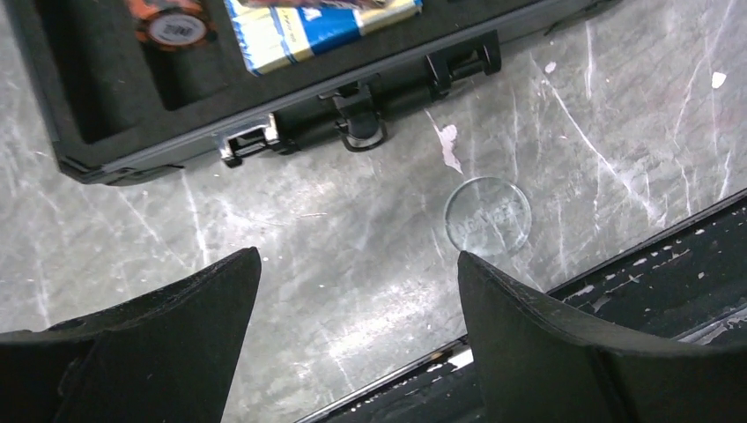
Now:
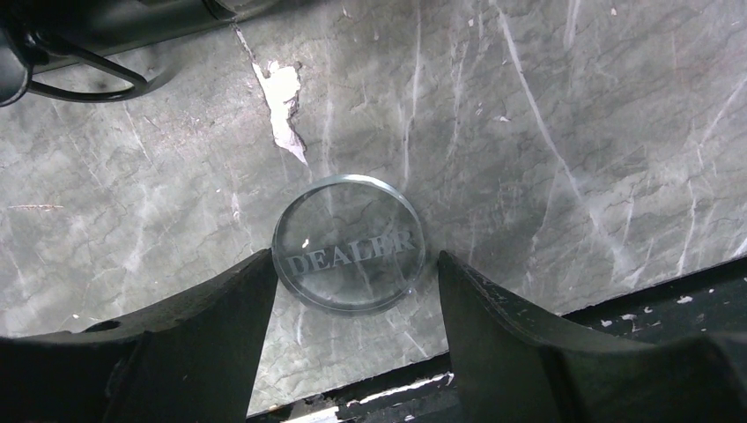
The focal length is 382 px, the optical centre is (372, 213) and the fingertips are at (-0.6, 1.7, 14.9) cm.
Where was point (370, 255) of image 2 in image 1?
[502, 221]
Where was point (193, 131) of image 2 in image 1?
[402, 162]
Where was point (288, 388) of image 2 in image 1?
[453, 328]
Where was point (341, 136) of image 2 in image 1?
[479, 156]
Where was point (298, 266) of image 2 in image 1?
[459, 231]
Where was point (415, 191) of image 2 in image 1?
[522, 182]
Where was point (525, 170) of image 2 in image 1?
[581, 163]
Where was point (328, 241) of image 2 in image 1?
[477, 215]
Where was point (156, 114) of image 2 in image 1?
[383, 156]
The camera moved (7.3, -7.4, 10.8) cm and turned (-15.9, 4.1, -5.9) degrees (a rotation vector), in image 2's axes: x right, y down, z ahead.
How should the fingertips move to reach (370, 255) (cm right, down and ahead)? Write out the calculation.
Match in image 1: (502, 221)
Lens distortion: small
Corrected for the turn = (502, 221) rotated by (15.9, -4.1, 5.9) degrees = (479, 126)
Disparity in y = 126 - 255 = -129 px
Pixels from centre = 126 - 213 = -87 px
Depth = (focal length × move down - pixels from centre × move ahead) / disparity = (382 × (-7.4) - (-87) × 10.8) / (-129) = (-2826.8 - (-939.6)) / (-129) = -1887.2 / (-129) = 14.6 cm
Right of the camera = (x - centre x) × depth / focal length = (370 - 372) × 14.6 / 382 = -0.1 cm
Down from the camera = (y - centre y) × depth / focal length = (255 - 213) × 14.6 / 382 = 1.6 cm
Offset = (right, down, depth) - fingertips = (-0.1, 1.6, 14.6) - (-0.6, 1.7, 14.9) = (0.5, -0.1, -0.3) cm
Is that point where the fingertips would close? yes
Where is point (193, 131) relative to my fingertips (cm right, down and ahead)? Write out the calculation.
Match in image 1: (402, 162)
Lens distortion: small
Corrected for the turn = (402, 162) rotated by (15.9, -4.1, 5.9) degrees = (387, 50)
Disparity in x = 387 - 193 = 194 px
Pixels from centre = 387 - 372 = 15 px
Depth = (focal length × move right - pixels from centre × move ahead) / disparity = (382 × 7.3 - 15 × 10.8) / 194 = (2788.6 - 162) / 194 = 2626.6 / 194 = 13.5 cm
Right of the camera = (x - centre x) × depth / focal length = (193 - 372) × 13.5 / 382 = -6.3 cm
Down from the camera = (y - centre y) × depth / focal length = (131 - 213) × 13.5 / 382 = -2.9 cm
Offset = (right, down, depth) - fingertips = (-6.3, -2.9, 13.5) - (-0.6, 1.7, 14.9) = (-5.7, -4.6, -1.4) cm
Is that point where the fingertips would close? no
